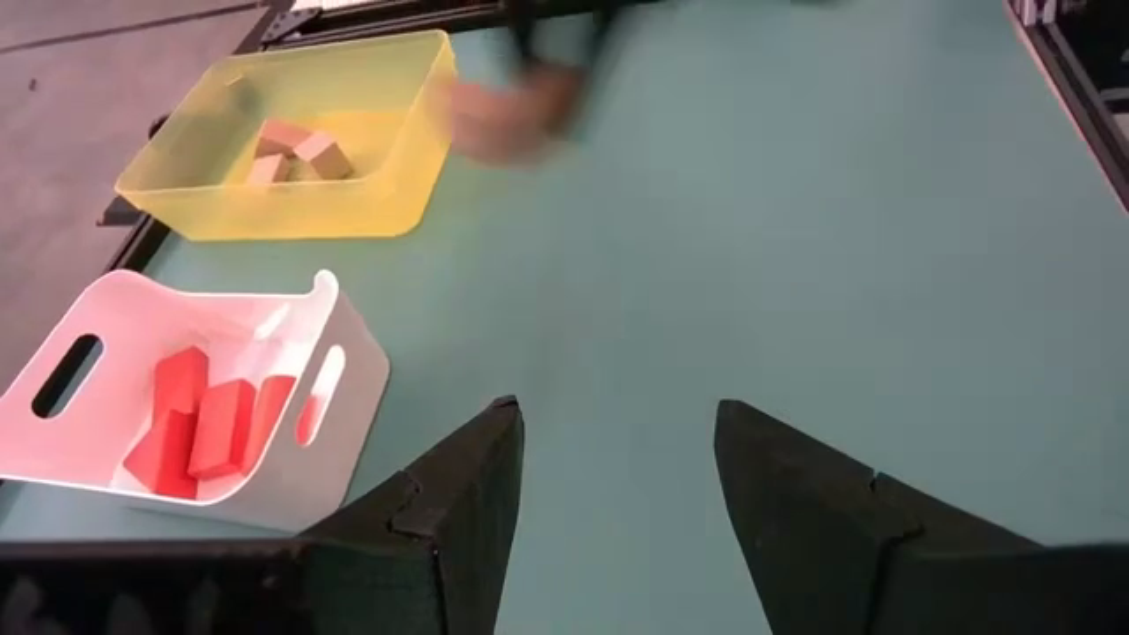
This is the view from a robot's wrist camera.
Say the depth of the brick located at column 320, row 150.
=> 0.493 m.
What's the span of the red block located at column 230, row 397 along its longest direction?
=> 0.063 m.
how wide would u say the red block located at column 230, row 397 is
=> 0.032 m.
